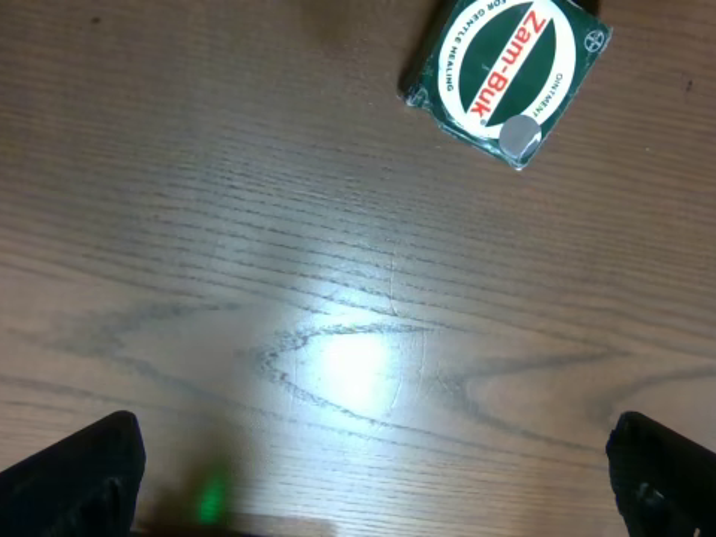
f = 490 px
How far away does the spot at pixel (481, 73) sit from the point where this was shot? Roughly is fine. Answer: Around 7 in.
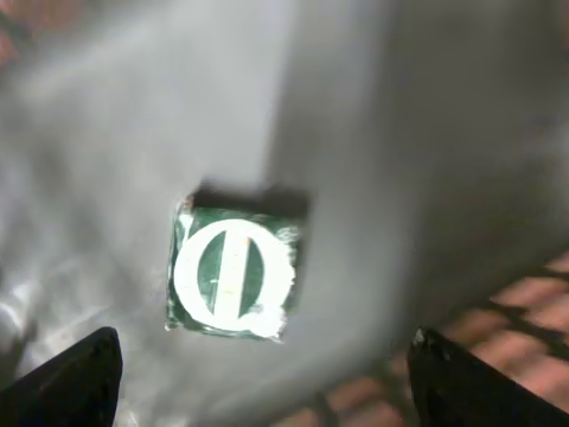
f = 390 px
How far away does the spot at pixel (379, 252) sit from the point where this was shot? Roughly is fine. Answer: Around 8 in.
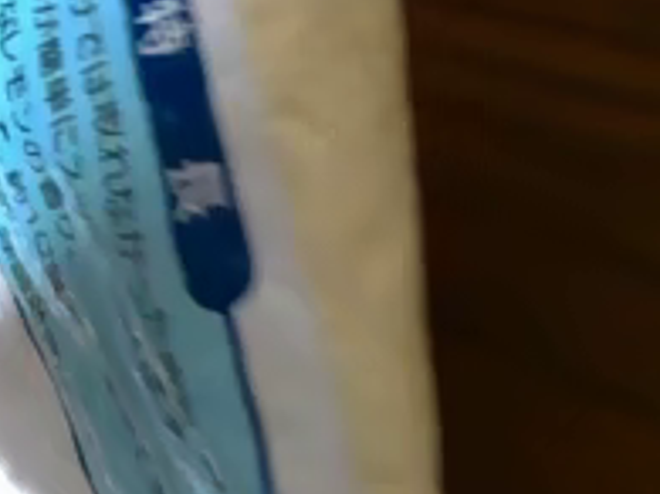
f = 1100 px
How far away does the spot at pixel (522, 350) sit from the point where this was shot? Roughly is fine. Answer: Around 5 in.
